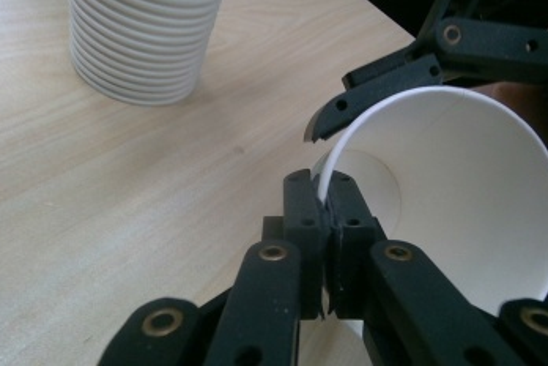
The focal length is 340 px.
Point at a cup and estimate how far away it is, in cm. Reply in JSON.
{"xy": [140, 29], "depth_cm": 16.3}
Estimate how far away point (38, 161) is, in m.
0.15
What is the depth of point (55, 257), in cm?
13.5
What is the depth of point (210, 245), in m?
0.17
